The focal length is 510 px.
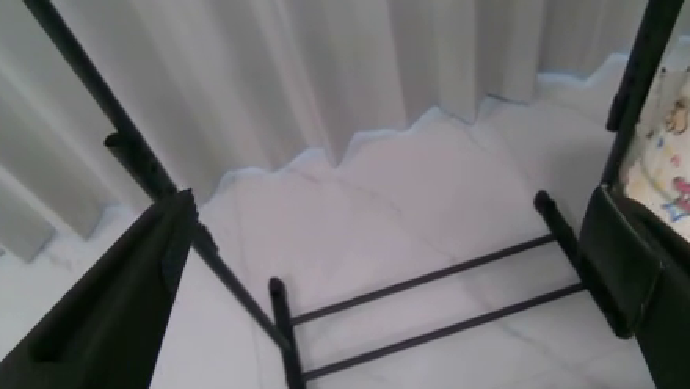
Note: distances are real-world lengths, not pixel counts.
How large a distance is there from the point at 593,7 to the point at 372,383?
1.117m

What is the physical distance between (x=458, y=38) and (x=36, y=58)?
0.976m

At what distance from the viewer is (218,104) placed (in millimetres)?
1336

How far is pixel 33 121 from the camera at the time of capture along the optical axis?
124.1 cm

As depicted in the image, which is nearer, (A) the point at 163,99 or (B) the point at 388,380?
(B) the point at 388,380

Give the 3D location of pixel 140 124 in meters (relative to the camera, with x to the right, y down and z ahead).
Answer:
(-0.509, -0.171, 1.272)

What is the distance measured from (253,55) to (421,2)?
0.424 meters

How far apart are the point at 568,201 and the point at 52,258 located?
1438 millimetres

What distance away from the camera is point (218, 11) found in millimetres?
1146

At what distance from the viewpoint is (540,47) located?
137.7 cm

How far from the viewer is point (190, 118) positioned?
4.410ft

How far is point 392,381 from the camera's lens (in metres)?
1.091

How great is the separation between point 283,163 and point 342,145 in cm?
18.6

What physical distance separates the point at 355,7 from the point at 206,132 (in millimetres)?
518

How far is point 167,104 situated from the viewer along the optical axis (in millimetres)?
1280

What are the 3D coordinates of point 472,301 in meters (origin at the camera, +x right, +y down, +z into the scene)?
(0.294, 0.251, 1.173)

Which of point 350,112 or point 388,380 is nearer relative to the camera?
point 388,380

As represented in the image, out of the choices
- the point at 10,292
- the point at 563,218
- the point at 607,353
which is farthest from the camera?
the point at 10,292

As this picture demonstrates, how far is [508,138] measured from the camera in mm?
1447

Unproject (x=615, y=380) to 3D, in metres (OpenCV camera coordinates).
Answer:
(0.554, 0.382, 1.021)

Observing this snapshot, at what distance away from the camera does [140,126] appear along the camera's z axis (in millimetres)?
1272

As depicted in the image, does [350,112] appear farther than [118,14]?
Yes

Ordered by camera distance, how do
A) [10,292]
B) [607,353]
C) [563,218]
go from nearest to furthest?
[607,353] < [563,218] < [10,292]
